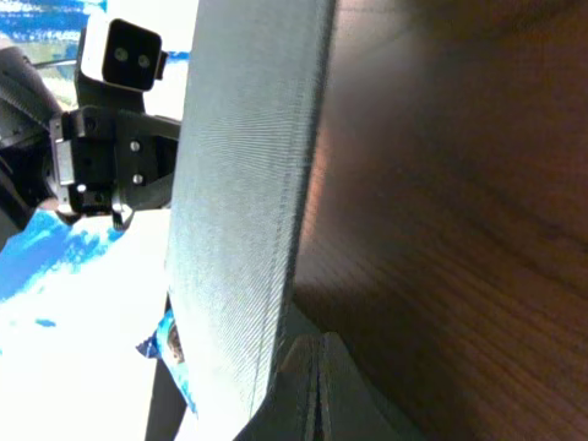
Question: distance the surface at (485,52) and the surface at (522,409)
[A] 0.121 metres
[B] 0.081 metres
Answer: A

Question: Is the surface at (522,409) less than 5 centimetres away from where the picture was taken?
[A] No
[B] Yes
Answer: A

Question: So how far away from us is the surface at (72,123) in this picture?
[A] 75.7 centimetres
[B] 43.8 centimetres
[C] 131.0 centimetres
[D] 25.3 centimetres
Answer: D

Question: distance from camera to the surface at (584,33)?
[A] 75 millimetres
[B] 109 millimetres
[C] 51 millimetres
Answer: B

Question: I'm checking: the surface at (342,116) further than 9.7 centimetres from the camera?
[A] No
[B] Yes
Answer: B

